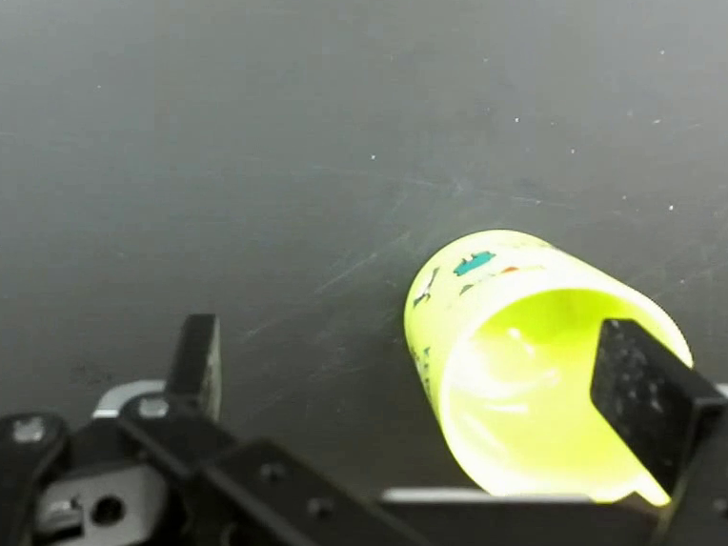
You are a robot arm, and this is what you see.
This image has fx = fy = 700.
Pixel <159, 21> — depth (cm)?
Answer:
It's about 29.7 cm away.
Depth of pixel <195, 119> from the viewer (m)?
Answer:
The camera is 0.309 m from pixel <195, 119>.
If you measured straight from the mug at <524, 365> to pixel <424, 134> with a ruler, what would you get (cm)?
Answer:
approx 11.6 cm
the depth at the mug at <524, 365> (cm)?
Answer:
The camera is 33.5 cm from the mug at <524, 365>.
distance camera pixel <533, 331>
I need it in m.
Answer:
That's 0.334 m.
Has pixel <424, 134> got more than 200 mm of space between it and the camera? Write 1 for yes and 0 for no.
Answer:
1
